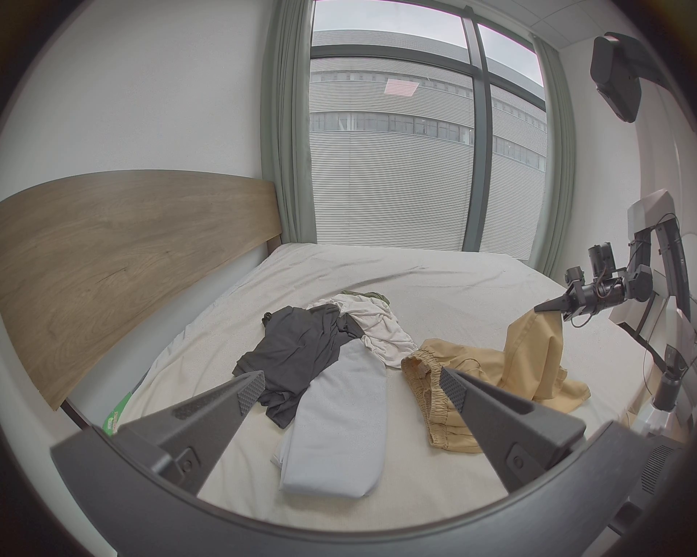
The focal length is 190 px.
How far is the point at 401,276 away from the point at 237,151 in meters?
1.13

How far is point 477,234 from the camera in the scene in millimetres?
1394

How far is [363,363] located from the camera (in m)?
0.40

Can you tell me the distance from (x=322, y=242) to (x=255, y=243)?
2.067 feet

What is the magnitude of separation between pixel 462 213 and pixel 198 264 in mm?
1863

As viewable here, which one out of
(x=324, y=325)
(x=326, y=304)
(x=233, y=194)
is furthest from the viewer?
(x=233, y=194)

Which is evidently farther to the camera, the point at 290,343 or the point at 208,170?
the point at 208,170

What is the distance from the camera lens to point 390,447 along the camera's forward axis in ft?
0.79

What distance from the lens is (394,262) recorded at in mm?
1050

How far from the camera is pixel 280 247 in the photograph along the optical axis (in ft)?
4.18

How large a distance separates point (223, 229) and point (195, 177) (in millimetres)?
253

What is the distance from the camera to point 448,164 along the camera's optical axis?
1302mm

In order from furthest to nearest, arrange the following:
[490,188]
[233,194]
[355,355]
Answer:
[490,188] → [233,194] → [355,355]

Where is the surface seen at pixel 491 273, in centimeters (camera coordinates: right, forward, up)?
(83.7, 94.9, 3.5)

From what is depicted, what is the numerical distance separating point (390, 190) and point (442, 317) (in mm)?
1163

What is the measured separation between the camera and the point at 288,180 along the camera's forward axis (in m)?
1.19

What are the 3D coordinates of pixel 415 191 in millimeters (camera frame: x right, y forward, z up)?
(540, 1396, 714)

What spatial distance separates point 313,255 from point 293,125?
2.975 feet

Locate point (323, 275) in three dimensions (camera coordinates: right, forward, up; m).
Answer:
(-0.116, 0.860, 0.016)

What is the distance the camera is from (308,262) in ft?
3.34

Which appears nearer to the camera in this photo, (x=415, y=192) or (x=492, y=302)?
(x=492, y=302)

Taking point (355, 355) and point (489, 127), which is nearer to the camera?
point (355, 355)

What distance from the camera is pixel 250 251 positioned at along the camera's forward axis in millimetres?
1075
